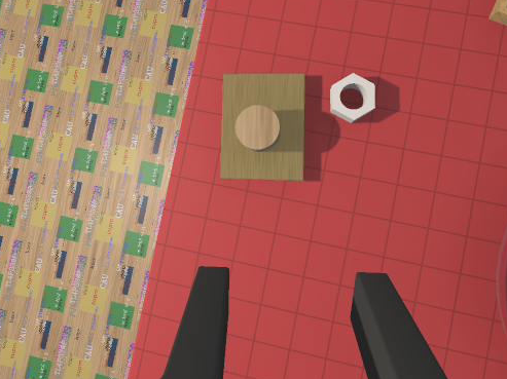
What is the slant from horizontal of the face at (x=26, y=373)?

around 0 deg

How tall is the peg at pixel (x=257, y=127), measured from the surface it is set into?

around 21 mm

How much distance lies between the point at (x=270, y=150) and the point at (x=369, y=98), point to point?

around 69 mm

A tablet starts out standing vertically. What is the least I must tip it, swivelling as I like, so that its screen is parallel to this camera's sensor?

around 86 deg

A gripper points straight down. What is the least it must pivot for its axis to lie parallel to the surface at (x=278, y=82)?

around 90 deg

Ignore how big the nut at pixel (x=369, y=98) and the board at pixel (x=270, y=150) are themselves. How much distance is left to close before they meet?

around 17 mm

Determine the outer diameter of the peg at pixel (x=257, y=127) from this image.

around 26 mm

